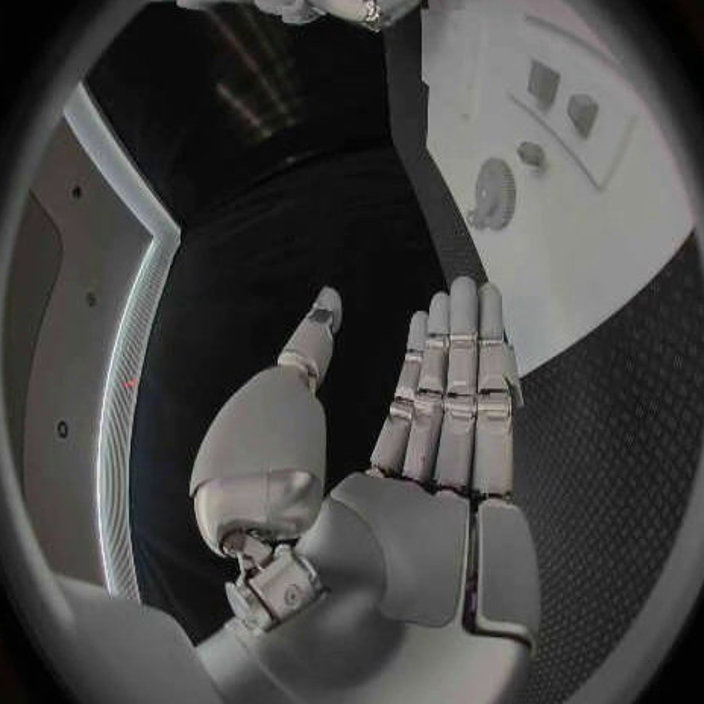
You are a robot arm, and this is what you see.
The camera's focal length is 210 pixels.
The surface at (311, 204) has a depth from the camera of 111 cm.
Checking the surface at (216, 292) against the surface at (536, 293), the one with less depth is the surface at (536, 293).
The camera depth at the surface at (462, 237) is 29 cm.
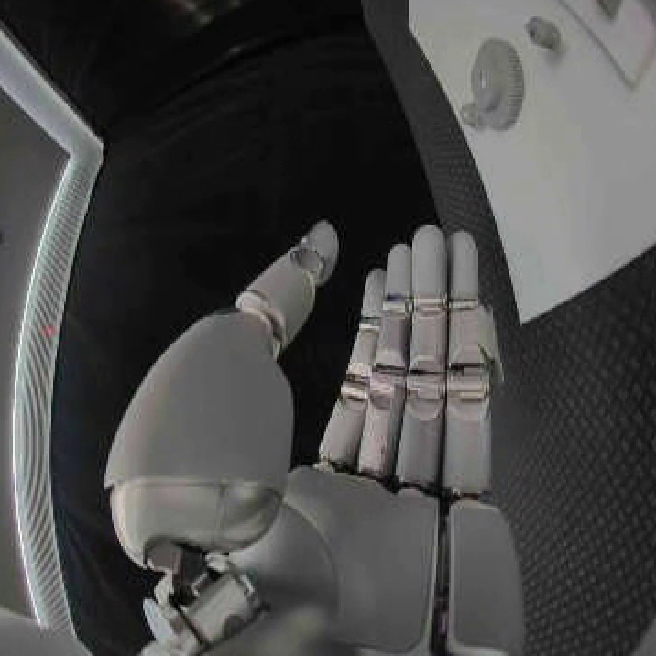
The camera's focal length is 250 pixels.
The surface at (442, 105) has a depth from the camera of 26 cm.
Checking the surface at (195, 303) against the surface at (448, 103), the one with less depth is the surface at (448, 103).
The camera depth at the surface at (486, 206) is 23 cm.
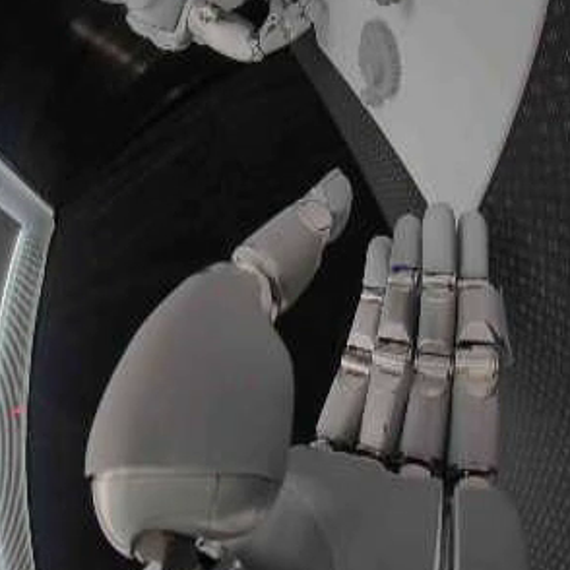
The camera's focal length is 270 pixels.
The surface at (94, 200) has a depth from the camera of 151 cm.
Checking the surface at (446, 82) against the surface at (156, 196), the one with less depth is the surface at (446, 82).
The camera depth at the surface at (526, 291) is 13 cm.
